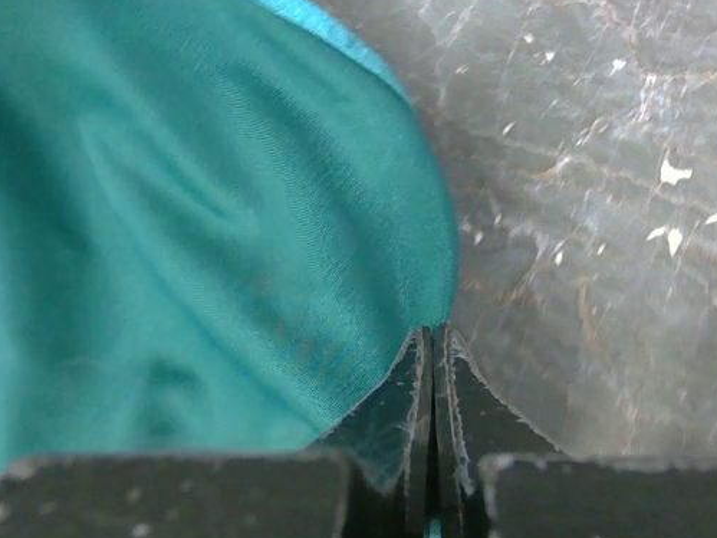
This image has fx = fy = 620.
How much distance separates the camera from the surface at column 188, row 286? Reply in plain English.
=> The surface at column 188, row 286 is at a depth of 20.8cm.
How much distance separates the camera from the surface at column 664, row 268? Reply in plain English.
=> The surface at column 664, row 268 is at a depth of 21.5cm.
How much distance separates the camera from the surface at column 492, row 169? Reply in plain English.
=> The surface at column 492, row 169 is at a depth of 23.5cm.
